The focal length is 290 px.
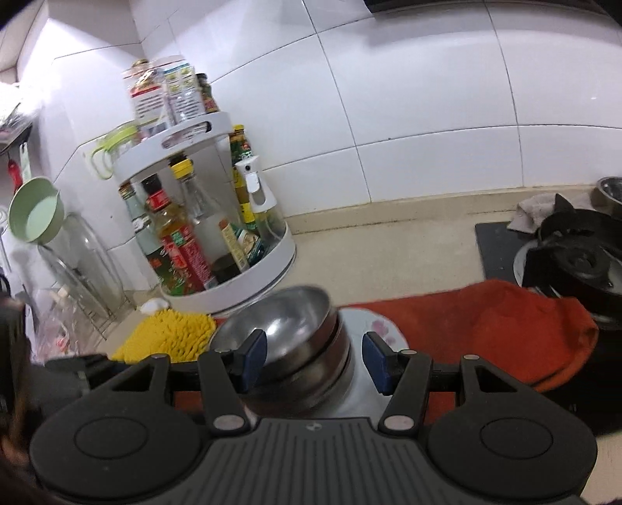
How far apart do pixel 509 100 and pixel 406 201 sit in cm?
30.0

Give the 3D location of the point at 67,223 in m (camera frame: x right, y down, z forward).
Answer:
(-0.586, -0.107, 0.499)

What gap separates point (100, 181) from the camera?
1.564 ft

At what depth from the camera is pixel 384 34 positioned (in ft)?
1.238

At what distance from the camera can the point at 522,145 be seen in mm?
398

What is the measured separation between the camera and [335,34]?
1.326 ft

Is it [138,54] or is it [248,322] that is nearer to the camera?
[248,322]

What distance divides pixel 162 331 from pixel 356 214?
0.452 meters

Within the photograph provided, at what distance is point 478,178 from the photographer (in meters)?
0.475

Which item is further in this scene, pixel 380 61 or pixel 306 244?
pixel 306 244

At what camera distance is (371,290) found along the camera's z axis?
0.419m

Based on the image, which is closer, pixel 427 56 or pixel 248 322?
pixel 248 322

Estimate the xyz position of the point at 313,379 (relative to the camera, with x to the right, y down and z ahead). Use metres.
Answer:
(0.001, 0.077, 0.192)

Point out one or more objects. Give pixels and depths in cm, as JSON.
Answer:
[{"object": "white bottle rack", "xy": [249, 282], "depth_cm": 47.2}]

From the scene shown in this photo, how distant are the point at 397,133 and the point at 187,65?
0.392 metres

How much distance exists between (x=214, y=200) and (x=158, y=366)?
38.6cm

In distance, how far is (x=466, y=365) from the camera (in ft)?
0.264

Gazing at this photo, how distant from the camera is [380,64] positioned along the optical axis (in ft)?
1.370
